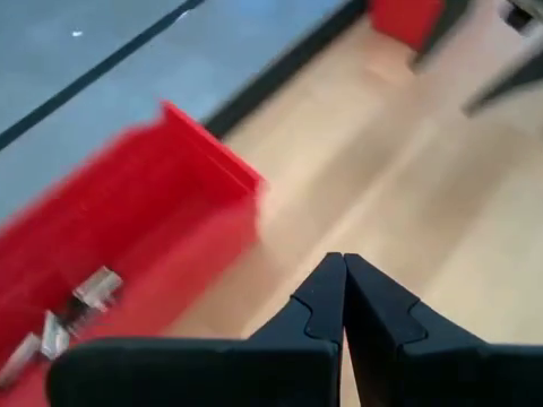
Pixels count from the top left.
Input: Which one is more in the foreground, pixel column 386, row 110 or pixel column 156, row 294?
(1) pixel column 386, row 110
(2) pixel column 156, row 294
Output: (2)
Input: Roughly how far is pixel column 325, row 155 from pixel column 302, row 74 in the actual scene?
(1) 11 cm
(2) 23 cm
Output: (1)
Input: I want to know how far pixel column 481, row 362 is from the camera.
(1) 2 cm
(2) 3 cm
Output: (2)
Input: Let me know the depth of pixel column 41, row 79.
(1) 305 cm
(2) 152 cm
(3) 611 cm
Output: (2)
Input: Find the depth of pixel column 500, row 133.
(1) 36 cm
(2) 23 cm
Output: (1)
